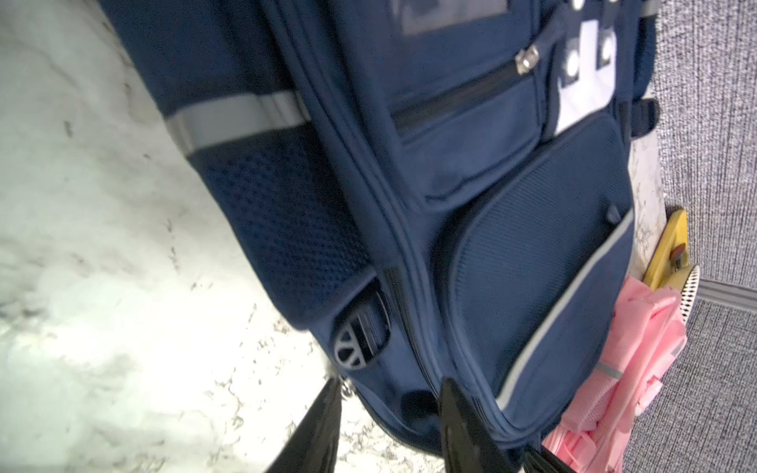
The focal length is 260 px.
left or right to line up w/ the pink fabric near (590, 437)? Right.
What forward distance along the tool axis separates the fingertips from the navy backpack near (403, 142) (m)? 0.034 m.
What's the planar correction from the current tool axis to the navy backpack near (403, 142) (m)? Right: 0.007 m, then up: 0.074 m.
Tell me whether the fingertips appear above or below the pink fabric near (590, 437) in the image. Above.
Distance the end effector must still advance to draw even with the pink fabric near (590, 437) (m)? 0.121 m.
